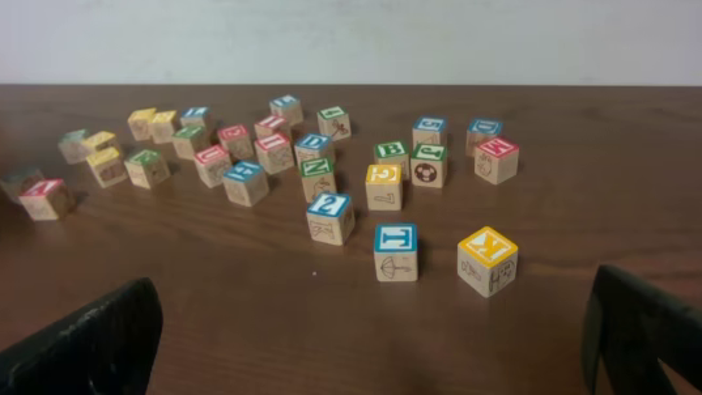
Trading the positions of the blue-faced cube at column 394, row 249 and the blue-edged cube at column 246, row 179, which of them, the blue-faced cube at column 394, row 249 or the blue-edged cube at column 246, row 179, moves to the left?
The blue-faced cube.
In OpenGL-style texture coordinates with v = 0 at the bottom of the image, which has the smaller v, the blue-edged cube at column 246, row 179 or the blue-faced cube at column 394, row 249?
The blue-faced cube.
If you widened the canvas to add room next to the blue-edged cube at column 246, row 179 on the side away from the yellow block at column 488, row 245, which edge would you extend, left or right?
Left.
